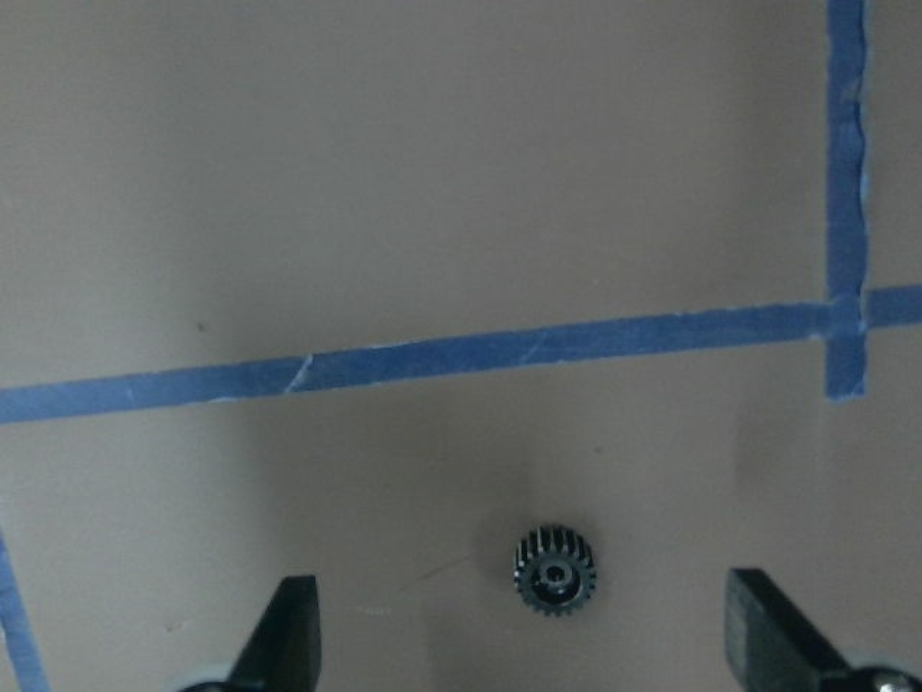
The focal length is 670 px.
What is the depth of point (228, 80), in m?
0.161
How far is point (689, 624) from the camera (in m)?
0.189
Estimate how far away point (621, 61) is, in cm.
15.4
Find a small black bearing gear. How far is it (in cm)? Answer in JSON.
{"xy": [555, 568], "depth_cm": 18.3}
